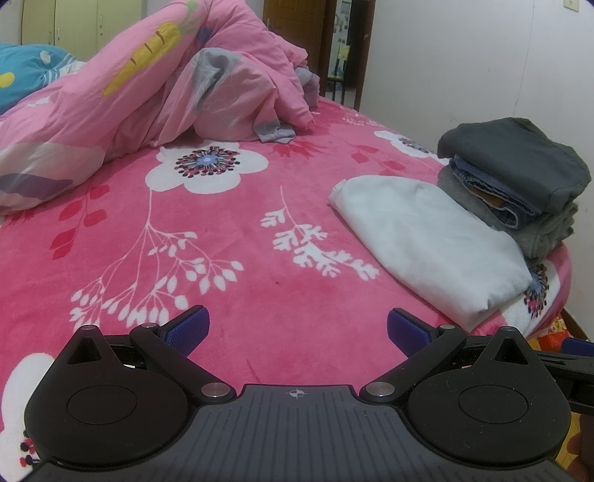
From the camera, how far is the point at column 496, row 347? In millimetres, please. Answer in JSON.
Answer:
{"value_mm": 68}
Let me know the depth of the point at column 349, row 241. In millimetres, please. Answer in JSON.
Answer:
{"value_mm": 346}
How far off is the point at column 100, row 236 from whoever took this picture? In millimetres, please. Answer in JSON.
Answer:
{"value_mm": 321}
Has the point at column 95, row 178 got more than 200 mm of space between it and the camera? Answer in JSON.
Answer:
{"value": true}
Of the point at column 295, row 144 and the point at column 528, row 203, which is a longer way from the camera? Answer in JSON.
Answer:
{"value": "point at column 295, row 144"}
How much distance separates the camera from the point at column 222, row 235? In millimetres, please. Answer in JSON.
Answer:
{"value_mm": 336}
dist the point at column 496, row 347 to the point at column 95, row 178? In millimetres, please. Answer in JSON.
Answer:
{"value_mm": 613}
